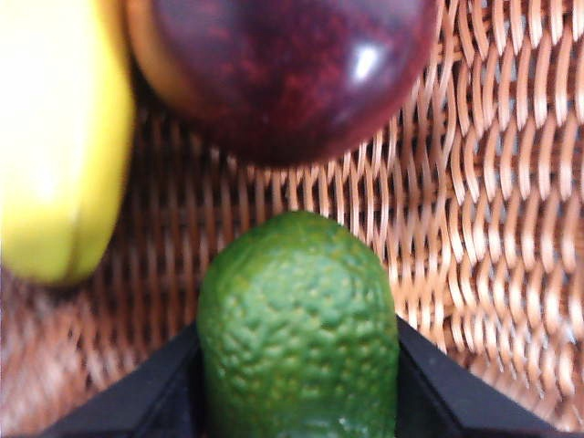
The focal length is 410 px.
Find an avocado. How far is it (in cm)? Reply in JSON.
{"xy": [296, 320], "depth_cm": 8.1}
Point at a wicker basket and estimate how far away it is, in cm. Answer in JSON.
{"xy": [474, 182], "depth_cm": 13.9}
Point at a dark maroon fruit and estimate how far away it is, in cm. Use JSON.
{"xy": [284, 73], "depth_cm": 8.0}
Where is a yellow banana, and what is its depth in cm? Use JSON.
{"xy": [55, 138], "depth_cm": 9.2}
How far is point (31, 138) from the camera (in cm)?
9.0
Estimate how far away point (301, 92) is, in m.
0.083
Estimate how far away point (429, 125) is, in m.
0.143
